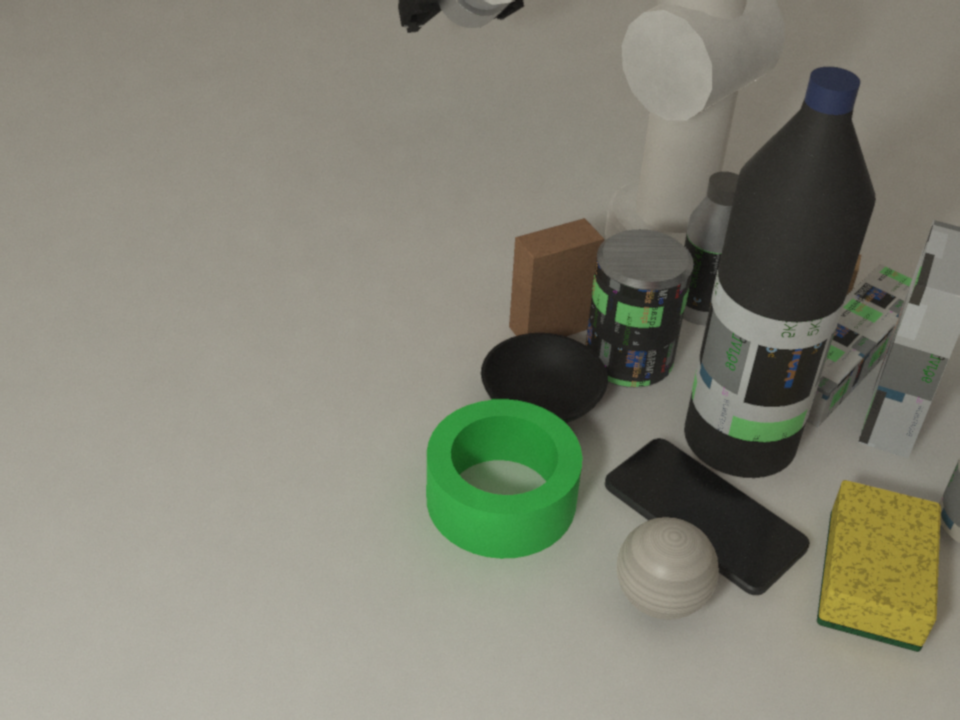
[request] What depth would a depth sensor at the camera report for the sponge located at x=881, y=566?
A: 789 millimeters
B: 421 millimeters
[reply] A
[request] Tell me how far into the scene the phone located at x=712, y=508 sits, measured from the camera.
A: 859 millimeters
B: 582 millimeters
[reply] A
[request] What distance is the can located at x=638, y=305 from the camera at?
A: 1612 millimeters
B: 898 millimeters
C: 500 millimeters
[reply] B
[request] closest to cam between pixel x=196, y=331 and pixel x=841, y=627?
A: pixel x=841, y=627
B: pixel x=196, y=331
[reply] A
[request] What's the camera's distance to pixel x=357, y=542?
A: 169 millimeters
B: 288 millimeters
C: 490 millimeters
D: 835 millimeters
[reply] D
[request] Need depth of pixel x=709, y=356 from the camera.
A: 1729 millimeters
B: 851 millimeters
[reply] B
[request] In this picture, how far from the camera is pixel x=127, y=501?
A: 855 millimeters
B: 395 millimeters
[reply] A
